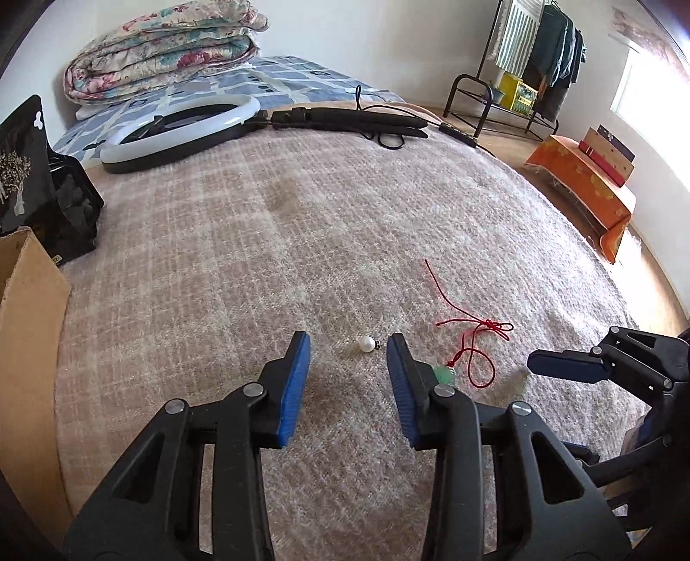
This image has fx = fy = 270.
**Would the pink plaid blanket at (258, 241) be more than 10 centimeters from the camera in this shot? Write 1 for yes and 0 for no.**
1

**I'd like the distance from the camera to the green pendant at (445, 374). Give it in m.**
~0.129 meters

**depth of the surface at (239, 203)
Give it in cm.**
~19.9 centimeters

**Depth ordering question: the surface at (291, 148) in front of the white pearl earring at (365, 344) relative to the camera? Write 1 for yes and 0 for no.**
0

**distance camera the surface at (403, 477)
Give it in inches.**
~3.8 inches

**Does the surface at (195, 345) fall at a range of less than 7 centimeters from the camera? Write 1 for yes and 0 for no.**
0

